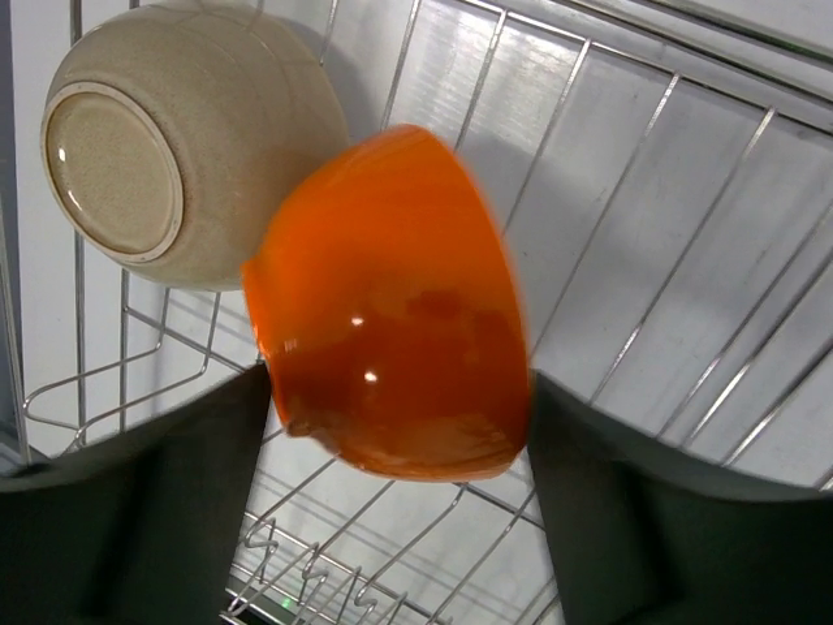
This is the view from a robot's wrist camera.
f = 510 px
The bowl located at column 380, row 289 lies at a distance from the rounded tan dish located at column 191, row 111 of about 8.5 centimetres.
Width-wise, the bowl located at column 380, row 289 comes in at 6.7 centimetres.
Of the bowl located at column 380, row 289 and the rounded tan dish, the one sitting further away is the rounded tan dish.
